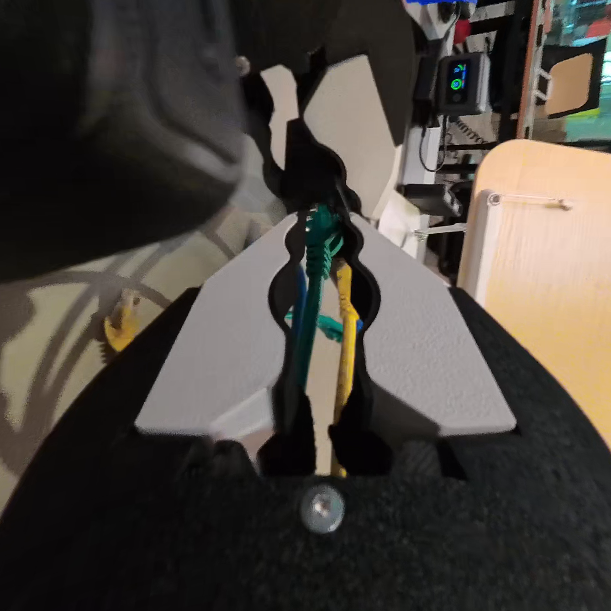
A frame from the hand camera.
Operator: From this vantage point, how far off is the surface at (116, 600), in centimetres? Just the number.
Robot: 4.9
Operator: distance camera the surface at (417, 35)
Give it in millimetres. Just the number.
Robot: 449
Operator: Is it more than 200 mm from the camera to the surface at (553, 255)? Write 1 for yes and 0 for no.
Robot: 1
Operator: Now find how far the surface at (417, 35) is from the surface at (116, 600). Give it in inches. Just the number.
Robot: 23.5
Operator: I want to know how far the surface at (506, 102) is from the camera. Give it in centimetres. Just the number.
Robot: 200.4
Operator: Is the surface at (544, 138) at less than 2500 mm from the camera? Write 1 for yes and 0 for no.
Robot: 0
